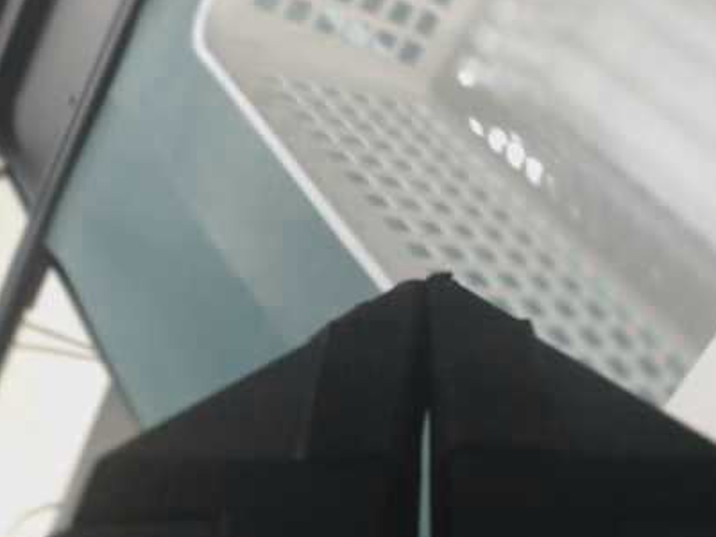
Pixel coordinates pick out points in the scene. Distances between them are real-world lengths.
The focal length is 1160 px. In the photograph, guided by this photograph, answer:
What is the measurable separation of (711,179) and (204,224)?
0.314 meters

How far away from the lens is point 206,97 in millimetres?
667

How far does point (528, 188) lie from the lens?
0.478m

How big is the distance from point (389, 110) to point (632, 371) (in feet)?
0.512

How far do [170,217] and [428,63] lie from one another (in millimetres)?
220

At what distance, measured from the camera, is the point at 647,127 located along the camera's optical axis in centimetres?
44.1

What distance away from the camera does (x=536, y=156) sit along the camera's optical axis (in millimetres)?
478

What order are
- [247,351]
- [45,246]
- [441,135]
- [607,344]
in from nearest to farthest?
[607,344] < [441,135] < [247,351] < [45,246]

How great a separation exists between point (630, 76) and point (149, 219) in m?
0.340

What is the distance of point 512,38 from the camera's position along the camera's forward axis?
0.494 meters

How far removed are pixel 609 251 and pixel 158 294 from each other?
312 mm

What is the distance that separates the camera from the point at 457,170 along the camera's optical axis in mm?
469

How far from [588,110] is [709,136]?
58 millimetres

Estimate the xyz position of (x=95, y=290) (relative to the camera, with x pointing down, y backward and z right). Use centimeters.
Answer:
(1.4, -73.6, -16.5)

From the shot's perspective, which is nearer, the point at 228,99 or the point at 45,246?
the point at 228,99

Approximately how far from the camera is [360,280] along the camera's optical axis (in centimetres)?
54.5

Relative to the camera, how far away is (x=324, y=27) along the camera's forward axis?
48.8 centimetres

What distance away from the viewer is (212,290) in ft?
2.075

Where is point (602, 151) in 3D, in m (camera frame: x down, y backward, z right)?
(-0.046, -0.455, 0.096)

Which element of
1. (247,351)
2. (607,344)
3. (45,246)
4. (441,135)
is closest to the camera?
(607,344)

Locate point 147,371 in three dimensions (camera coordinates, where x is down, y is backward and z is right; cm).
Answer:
(6.0, -67.5, -12.2)

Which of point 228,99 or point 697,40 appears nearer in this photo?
point 697,40

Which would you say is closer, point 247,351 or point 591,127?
point 591,127
